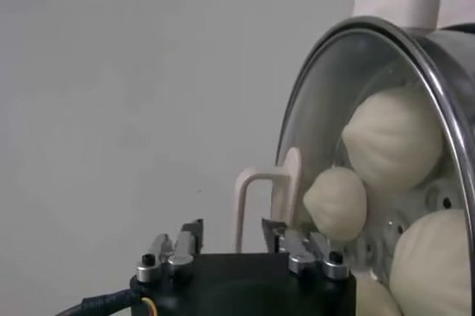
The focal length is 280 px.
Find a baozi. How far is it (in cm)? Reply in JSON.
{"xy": [392, 130], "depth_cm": 19.2}
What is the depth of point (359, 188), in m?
0.28
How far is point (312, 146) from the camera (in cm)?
31.3
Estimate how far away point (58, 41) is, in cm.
51.5
